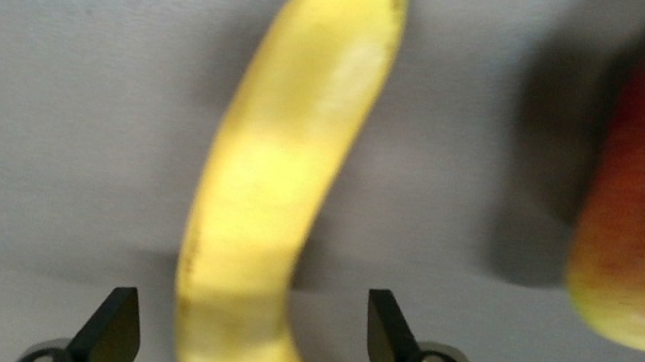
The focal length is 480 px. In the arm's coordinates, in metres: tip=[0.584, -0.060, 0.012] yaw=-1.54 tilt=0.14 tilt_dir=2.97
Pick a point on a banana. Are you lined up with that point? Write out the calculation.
Banana: pixel (292, 161)
Where the gripper would land: (252, 322)
Gap right in the picture: about 0.015 m
Gap up in the picture: about 0.063 m
Picture right, in the arm's axes = (cos(yaw), sin(yaw)) = (cos(-1.54), sin(-1.54)) = (0.031, -1.000)
Picture up, in the arm's axes = (-sin(yaw), cos(yaw)) = (1.000, 0.031)
Move = gap right * picture right + gap up * picture up = 0.015 * (0.031, -1.000) + 0.063 * (1.000, 0.031) = (0.063, -0.013) m
Target = tip + move = (0.584, -0.060) + (0.063, -0.013) = (0.647, -0.073) m
Distance to move = sqrt(0.063^2 + (-0.013)^2) = 0.064 m
Lined up (within 0.02 m)? 0.064 >= 0.02, so no
